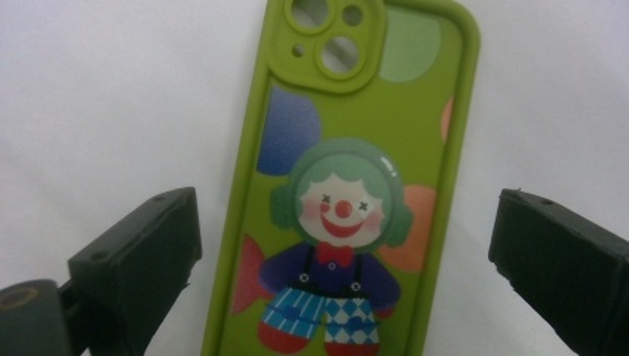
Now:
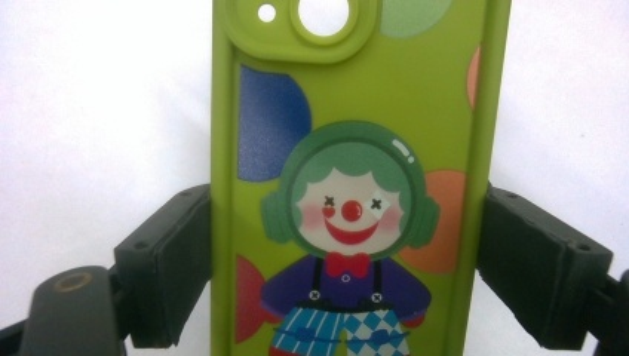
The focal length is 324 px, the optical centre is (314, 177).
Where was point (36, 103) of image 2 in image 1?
out of view
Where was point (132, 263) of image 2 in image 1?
on the gripper
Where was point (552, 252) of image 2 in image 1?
on the gripper
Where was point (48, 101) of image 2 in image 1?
out of view
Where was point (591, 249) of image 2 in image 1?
on the gripper
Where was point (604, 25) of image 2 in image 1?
out of view
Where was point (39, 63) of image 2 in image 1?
out of view
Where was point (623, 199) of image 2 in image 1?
out of view
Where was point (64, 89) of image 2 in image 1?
out of view
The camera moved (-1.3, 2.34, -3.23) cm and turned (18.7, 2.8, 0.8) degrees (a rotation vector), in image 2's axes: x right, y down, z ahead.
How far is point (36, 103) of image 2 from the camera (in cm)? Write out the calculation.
Match in image 1: out of view, so can't triangulate
Estimated depth ≈ 15.4 cm
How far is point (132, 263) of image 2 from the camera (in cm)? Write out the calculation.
Match in image 1: it moves with the camera, so can't triangulate
Estimated depth ≈ 5.6 cm
